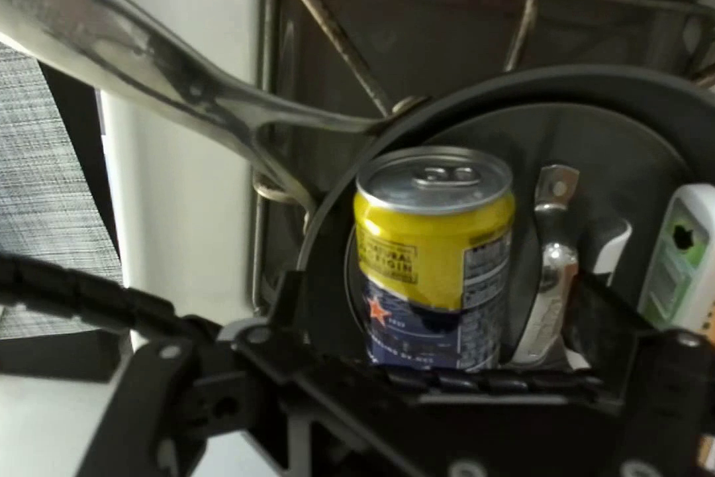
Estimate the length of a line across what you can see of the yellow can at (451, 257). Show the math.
True span ≈ 5.3 cm
Edges: (356, 253), (509, 260)
Apparent span = √((509 − 356)² + (260 − 253)²) = 153 px
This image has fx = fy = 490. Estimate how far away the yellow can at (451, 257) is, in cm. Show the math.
Depth = focal length × true span / apparent span = 490 × 5.3 / 153 = 17.0 cm
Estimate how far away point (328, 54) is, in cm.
24.0
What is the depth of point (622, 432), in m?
0.077
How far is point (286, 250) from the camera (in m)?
0.292
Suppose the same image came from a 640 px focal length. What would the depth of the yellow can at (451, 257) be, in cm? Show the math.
Depth = focal length × true span / apparent span = 640 × 5.3 / 153 = 22.2 cm
